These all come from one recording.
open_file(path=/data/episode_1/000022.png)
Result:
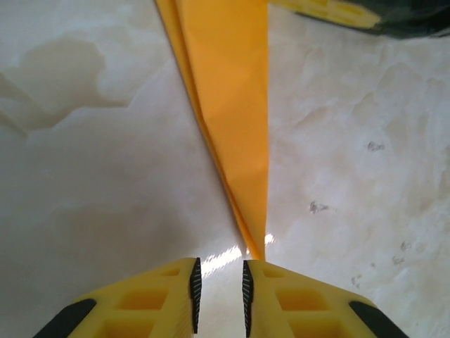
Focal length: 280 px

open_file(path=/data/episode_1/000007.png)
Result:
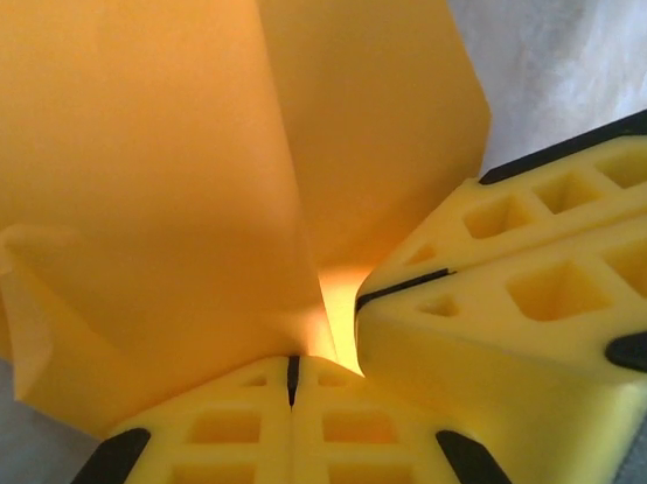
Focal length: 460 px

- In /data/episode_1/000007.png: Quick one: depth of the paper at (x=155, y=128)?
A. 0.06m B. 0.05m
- A.
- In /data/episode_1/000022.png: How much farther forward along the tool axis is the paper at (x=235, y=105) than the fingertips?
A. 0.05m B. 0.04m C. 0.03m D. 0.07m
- A.
